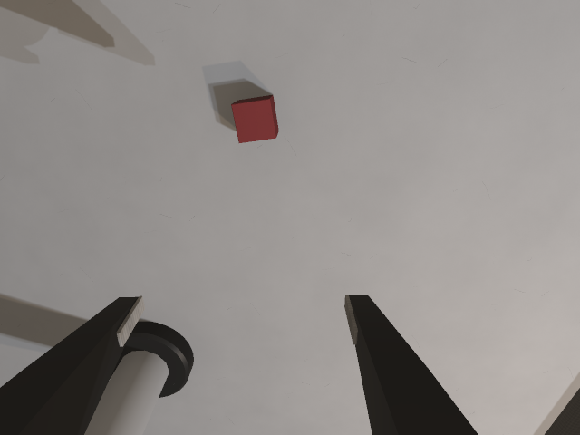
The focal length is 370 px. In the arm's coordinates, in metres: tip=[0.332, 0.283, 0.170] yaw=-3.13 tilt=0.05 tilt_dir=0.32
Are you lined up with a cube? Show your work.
Cube: pixel (256, 119)
Going straight down, the gripper lands at: (281, 156)
Gap right in the image ≈ -0.016 m
Gap up in the image ≈ 0.034 m
Image right, in the arm's axes = (cos(yaw), sin(yaw)) = (cos(-3.13), sin(-3.13)) = (-1.000, -0.012)
Image up, in the arm's axes = (-sin(yaw), cos(yaw)) = (0.012, -1.000)
Move = gap right * image right + gap up * image up = -0.016 * (-1.000, -0.012) + 0.034 * (0.012, -1.000) = (0.016, -0.034) m
New position = tip + move = (0.332, 0.283) + (0.016, -0.034) = (0.348, 0.249) m
Distance to move = sqrt(0.016^2 + (-0.034)^2) = 0.038 m
Lined up (within 0.02 m)? 0.038 >= 0.02, so no
